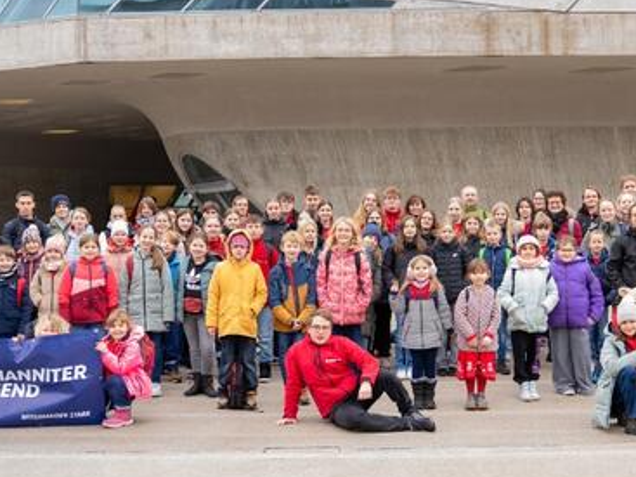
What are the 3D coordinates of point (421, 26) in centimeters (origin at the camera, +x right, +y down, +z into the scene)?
(176, -358, 2122)

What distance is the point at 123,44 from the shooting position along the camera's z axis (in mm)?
21605

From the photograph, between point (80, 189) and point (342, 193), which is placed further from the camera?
point (80, 189)

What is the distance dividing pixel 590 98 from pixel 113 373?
17.0 meters

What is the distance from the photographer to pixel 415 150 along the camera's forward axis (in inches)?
1013

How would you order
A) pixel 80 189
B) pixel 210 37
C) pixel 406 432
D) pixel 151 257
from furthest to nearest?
pixel 80 189 → pixel 210 37 → pixel 151 257 → pixel 406 432

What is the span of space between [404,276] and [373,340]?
3.92 feet

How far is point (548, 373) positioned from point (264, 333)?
2899 millimetres

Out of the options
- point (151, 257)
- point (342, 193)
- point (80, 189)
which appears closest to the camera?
point (151, 257)

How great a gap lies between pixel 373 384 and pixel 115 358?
2.12 metres

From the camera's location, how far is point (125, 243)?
11.8 meters

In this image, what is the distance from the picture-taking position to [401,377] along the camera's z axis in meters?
12.1

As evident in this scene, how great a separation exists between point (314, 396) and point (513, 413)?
1.73m

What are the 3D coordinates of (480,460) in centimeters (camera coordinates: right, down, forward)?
(113, 154, 865)

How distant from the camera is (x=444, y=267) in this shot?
1202 cm

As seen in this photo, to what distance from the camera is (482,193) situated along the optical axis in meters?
25.5

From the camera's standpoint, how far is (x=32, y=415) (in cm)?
1026

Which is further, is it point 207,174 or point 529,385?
point 207,174

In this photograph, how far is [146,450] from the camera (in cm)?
932

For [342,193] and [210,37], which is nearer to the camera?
[210,37]

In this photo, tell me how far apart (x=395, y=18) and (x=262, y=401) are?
11390 millimetres

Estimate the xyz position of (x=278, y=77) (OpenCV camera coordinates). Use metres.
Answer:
(-0.76, -3.09, 24.14)

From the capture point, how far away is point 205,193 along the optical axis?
27.8 m
